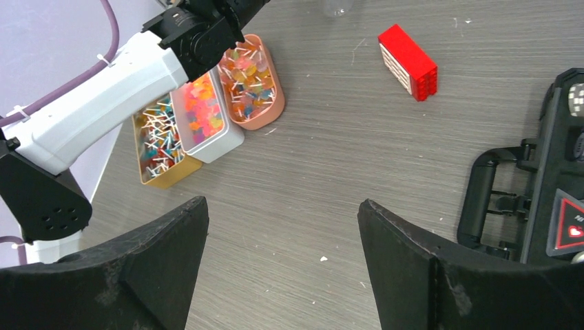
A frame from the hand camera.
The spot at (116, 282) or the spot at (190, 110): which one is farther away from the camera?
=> spot at (190, 110)
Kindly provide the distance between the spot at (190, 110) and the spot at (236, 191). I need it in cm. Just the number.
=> 21.2
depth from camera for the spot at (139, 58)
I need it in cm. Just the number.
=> 31.3
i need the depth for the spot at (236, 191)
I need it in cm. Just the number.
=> 54.0
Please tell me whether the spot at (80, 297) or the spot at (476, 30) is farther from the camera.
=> spot at (476, 30)
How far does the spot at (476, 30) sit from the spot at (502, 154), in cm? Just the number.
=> 20.9
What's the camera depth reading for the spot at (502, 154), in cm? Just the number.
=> 35.3
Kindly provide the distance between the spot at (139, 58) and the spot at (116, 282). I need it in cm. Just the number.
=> 30.5
